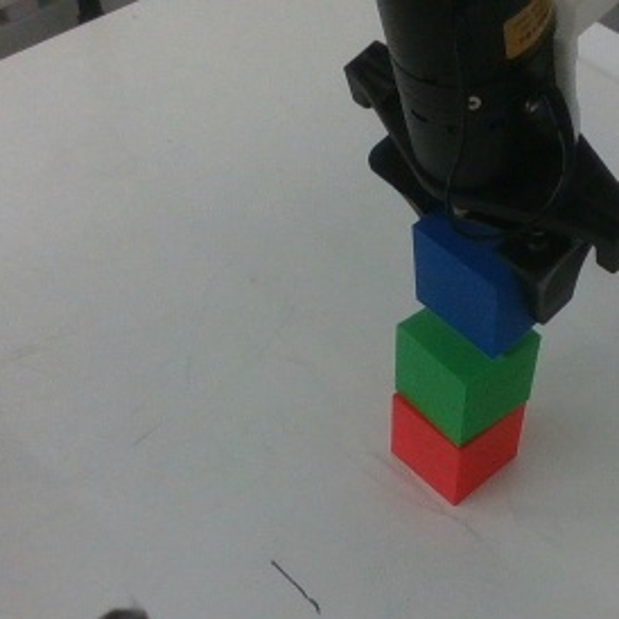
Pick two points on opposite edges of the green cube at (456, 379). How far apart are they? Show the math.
Actual size ≈ 6.8 cm
Opposite edges: (397, 368), (530, 394)
Size in pixels = sqrt((530 - 397)^2 + (394 - 368)^2) = 136 px
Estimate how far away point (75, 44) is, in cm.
77.6
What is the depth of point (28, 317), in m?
0.611
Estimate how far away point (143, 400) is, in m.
0.578
